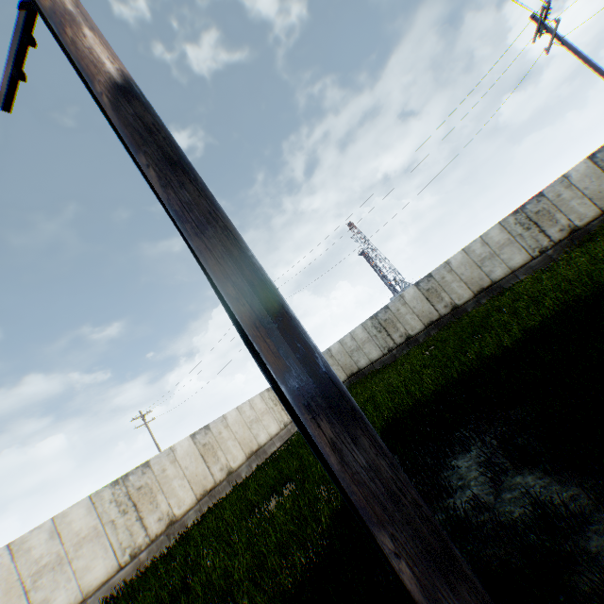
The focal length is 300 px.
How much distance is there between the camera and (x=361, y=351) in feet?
77.1

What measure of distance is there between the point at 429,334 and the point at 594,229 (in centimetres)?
1023

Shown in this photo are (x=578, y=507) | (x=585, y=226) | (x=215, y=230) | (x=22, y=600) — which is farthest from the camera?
(x=585, y=226)

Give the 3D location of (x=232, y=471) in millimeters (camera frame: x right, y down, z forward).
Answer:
(-3819, 9326, 16625)

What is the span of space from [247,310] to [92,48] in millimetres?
1617

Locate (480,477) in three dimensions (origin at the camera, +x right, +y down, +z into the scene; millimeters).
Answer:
(2626, 2570, 4434)

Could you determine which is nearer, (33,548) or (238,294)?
(238,294)

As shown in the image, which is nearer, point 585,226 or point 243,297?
point 243,297

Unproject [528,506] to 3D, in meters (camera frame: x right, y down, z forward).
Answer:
(2.58, 2.33, 3.44)

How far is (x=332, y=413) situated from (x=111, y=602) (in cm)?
1553

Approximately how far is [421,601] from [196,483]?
673 inches

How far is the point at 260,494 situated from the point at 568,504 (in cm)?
943

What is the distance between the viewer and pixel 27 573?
9.79 metres

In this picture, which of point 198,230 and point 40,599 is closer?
point 198,230

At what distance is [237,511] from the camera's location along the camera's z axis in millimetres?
9914

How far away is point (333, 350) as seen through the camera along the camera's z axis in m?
24.7

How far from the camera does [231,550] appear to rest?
7.07 metres

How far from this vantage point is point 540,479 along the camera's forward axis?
3.68m

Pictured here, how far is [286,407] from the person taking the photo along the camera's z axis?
46.1 inches

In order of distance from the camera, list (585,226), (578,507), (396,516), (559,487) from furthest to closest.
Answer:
(585,226)
(559,487)
(578,507)
(396,516)

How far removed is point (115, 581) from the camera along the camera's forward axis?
36.1ft

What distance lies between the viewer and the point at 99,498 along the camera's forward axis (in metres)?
12.1

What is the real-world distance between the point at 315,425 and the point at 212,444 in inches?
712
